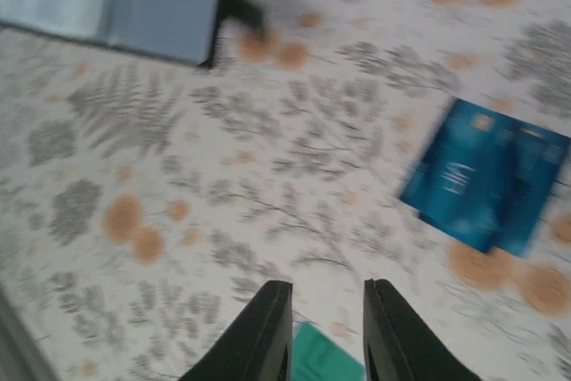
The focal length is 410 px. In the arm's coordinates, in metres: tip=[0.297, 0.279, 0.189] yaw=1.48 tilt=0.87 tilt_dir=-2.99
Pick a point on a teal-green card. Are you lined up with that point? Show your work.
Teal-green card: at (324, 362)
Going straight down, the gripper lands at: (418, 316)
Error right in the image ≈ -0.063 m
Error up in the image ≈ -0.028 m
Image right, in the arm's axes = (cos(yaw), sin(yaw)) = (cos(1.48), sin(1.48)) = (0.091, 0.996)
Image up, in the arm's axes = (-sin(yaw), cos(yaw)) = (-0.996, 0.091)
Move = error right * image right + error up * image up = -0.063 * (0.091, 0.996) + (-0.028) * (-0.996, 0.091) = (0.022, -0.065) m
Target = tip + move = (0.297, 0.279) + (0.022, -0.065) = (0.319, 0.214) m
Length of the move = sqrt(0.022^2 + (-0.065)^2) = 0.069 m
Lined up (within 0.02 m)? 0.069 >= 0.02, so no
